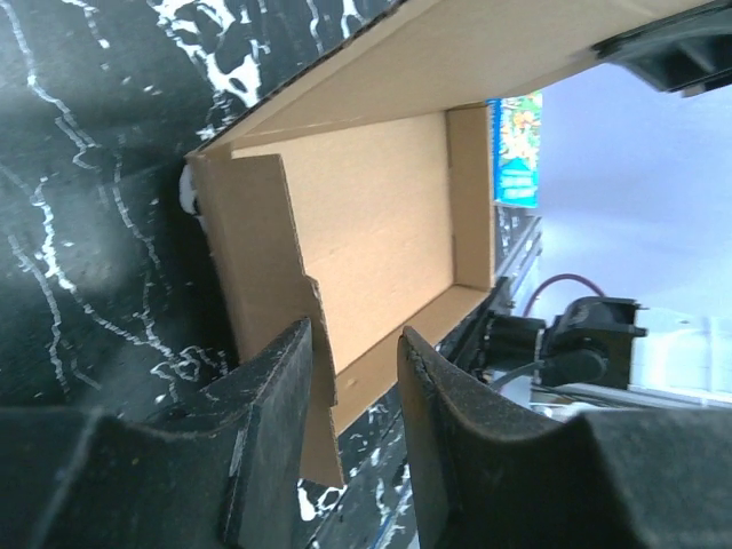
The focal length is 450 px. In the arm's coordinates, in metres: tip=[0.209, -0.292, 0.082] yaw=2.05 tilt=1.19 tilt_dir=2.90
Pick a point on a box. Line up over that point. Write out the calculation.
Box: at (347, 193)
Spot straight below the gripper: (246, 319)
Error right in the image ≈ 0.075 m
Error up in the image ≈ 0.053 m
Image right, in the arm's axes = (cos(yaw), sin(yaw)) = (cos(2.05), sin(2.05)) = (-0.461, 0.887)
Image up, in the arm's axes = (-sin(yaw), cos(yaw)) = (-0.887, -0.461)
Move = error right × image right + error up × image up = 0.075 × (-0.461, 0.887) + 0.053 × (-0.887, -0.461) = (-0.082, 0.042) m
Goal = tip + move = (0.209, -0.292) + (-0.082, 0.042) = (0.127, -0.250) m
Length of the move = √((-0.082)² + 0.042²) = 0.092 m
Lined up before the move (within 0.02 m)? 0.092 ≥ 0.02, so no
